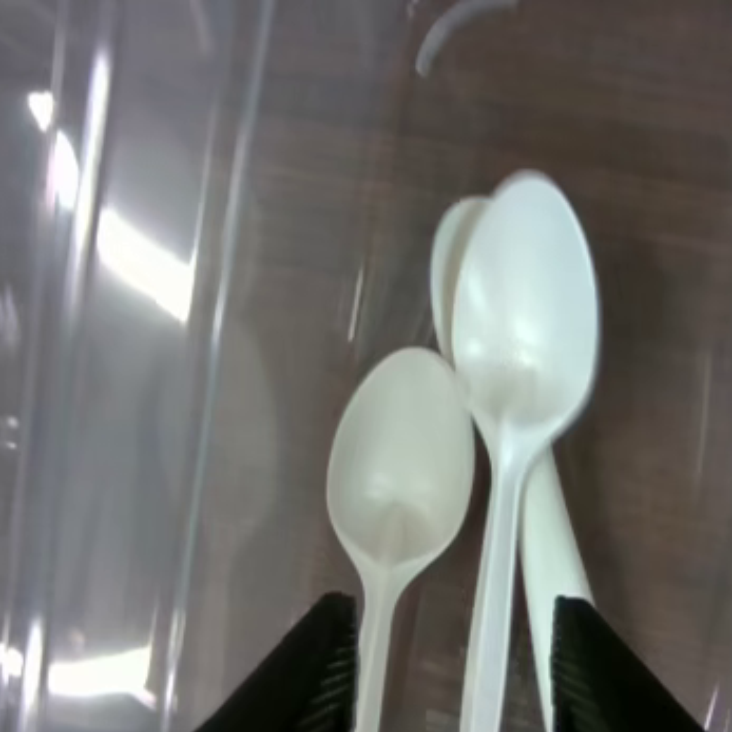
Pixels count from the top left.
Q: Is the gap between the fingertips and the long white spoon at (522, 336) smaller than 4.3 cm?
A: No.
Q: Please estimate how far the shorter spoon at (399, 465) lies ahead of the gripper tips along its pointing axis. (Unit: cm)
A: 7.9
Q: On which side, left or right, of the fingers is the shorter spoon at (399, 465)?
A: left
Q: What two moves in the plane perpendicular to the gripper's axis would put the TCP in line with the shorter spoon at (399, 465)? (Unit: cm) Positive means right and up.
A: [-1.4, -2.3]
